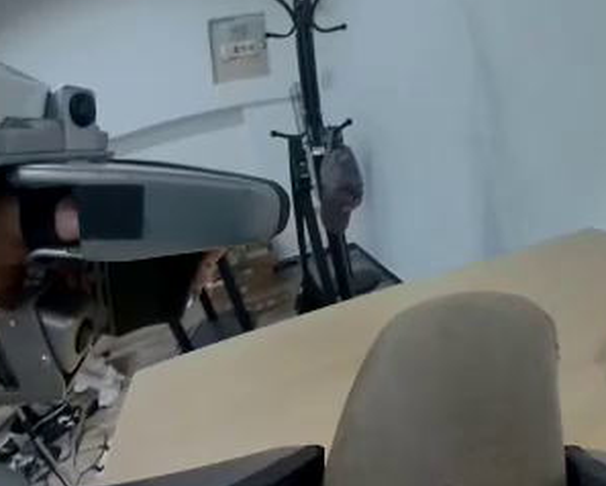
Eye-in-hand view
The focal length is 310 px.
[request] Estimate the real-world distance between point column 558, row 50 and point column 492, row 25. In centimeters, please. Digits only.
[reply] 32.0
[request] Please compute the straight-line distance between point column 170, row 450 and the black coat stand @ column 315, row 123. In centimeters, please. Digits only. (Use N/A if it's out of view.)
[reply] 100.8
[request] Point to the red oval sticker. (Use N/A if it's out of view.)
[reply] N/A
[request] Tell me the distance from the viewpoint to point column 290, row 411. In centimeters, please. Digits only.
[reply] 31.6
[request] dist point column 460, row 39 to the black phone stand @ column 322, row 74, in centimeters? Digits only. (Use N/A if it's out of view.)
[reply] N/A
